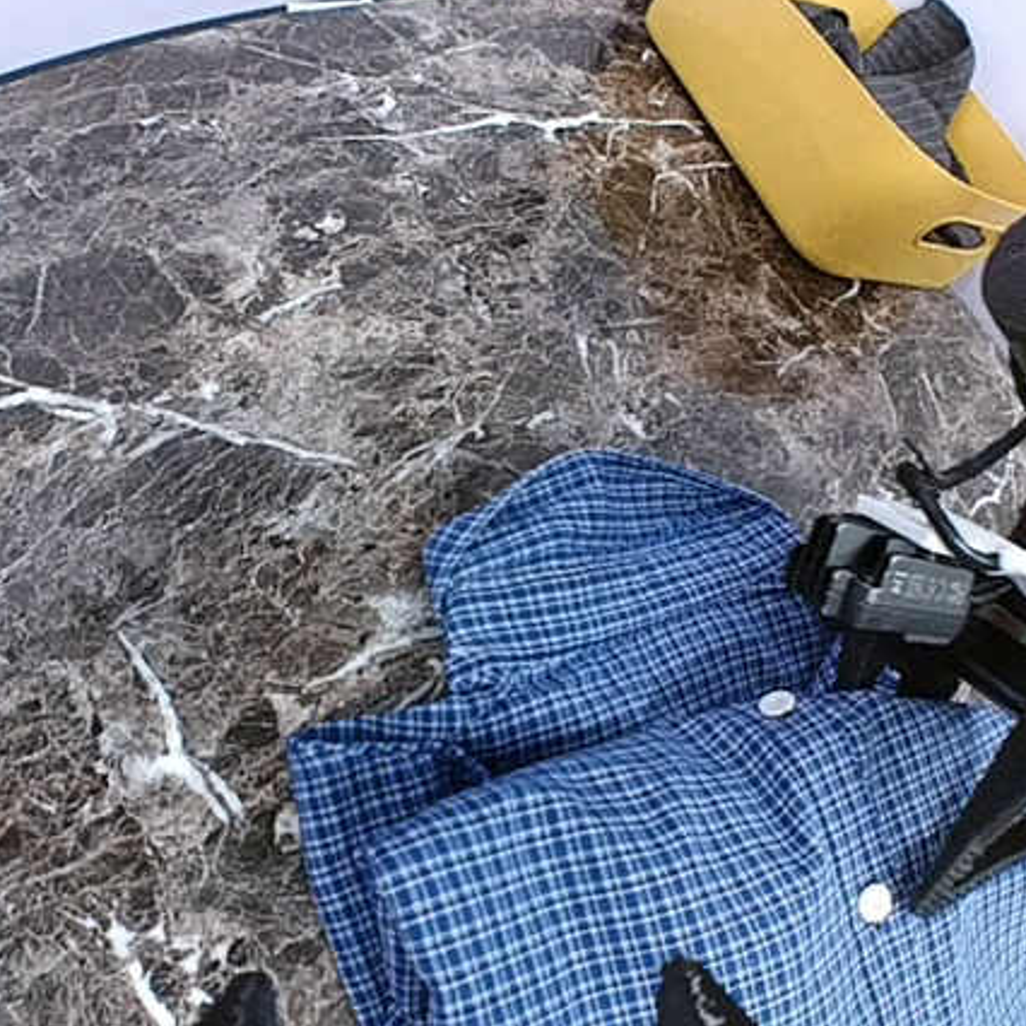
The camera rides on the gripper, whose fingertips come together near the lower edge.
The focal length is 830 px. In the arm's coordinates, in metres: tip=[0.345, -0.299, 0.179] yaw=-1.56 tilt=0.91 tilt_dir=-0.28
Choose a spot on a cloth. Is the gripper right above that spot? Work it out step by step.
Cloth: pixel (576, 824)
Where the gripper would land: (287, 957)
Error right in the picture ≈ 0.067 m
Error up in the picture ≈ 0.036 m
Picture right, in the arm's axes = (cos(yaw), sin(yaw)) = (cos(-1.56), sin(-1.56)) = (0.011, -1.000)
Picture up, in the arm's axes = (-sin(yaw), cos(yaw)) = (1.000, 0.011)
Move = error right · picture right + error up · picture up = 0.067 · (0.011, -1.000) + 0.036 · (1.000, 0.011) = (0.037, -0.067) m
New position = tip + move = (0.345, -0.299) + (0.037, -0.067) = (0.382, -0.366) m
Length of the move = √(0.037² + (-0.067)²) = 0.077 m
Lined up (within 0.02 m)? 0.077 ≥ 0.02, so no
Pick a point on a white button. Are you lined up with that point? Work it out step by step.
White button: pixel (875, 904)
Where the gripper would land: (287, 957)
Error right in the picture ≈ 0.167 m
Error up in the picture ≈ 0.006 m
Picture right, in the arm's axes = (cos(yaw), sin(yaw)) = (cos(-1.56), sin(-1.56)) = (0.011, -1.000)
Picture up, in the arm's axes = (-sin(yaw), cos(yaw)) = (1.000, 0.011)
Move = error right · picture right + error up · picture up = 0.167 · (0.011, -1.000) + 0.006 · (1.000, 0.011) = (0.008, -0.167) m
New position = tip + move = (0.345, -0.299) + (0.008, -0.167) = (0.353, -0.466) m
Length of the move = √(0.008² + (-0.167)²) = 0.167 m
Lined up (within 0.02 m)? 0.167 ≥ 0.02, so no
